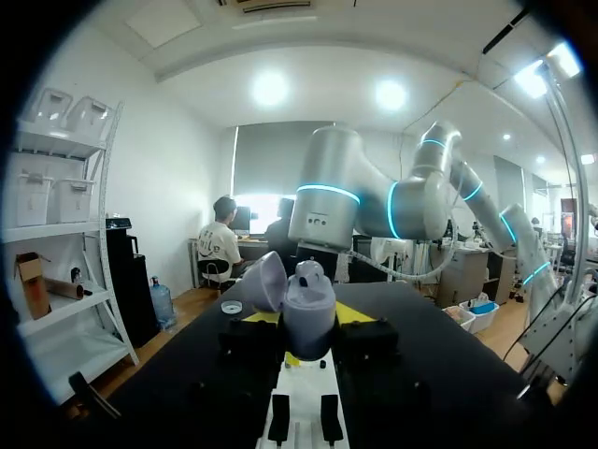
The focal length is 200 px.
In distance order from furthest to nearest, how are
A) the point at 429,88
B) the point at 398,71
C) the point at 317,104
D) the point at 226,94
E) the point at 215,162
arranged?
1. the point at 215,162
2. the point at 317,104
3. the point at 226,94
4. the point at 429,88
5. the point at 398,71

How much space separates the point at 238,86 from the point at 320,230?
7.795 feet

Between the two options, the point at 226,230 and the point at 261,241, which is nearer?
the point at 226,230

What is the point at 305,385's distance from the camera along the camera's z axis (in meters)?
0.230

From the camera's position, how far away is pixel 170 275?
1850mm

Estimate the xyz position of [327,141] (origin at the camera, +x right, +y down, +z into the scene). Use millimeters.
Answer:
(29, -131, 275)

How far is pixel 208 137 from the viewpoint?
2.526m

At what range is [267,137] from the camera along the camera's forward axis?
284.4cm

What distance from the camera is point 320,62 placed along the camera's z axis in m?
1.408

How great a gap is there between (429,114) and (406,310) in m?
2.806

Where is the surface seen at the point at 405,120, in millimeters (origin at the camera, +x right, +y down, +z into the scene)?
(1483, -1661, 2409)

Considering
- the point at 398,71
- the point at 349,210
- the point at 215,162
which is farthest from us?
the point at 215,162

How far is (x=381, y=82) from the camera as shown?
163.2cm

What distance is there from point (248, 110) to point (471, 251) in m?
3.168

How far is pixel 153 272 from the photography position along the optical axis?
1585 millimetres

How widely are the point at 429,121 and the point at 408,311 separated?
2941mm

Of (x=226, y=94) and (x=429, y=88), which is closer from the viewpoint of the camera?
(x=429, y=88)

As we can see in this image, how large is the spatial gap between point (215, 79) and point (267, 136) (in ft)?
4.586

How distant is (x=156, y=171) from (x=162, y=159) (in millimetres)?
171

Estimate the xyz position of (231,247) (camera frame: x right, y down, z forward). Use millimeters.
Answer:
(-719, 173, 1743)

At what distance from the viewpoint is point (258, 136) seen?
2856 mm

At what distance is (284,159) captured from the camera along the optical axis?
283.8 centimetres

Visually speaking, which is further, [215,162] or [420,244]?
[215,162]
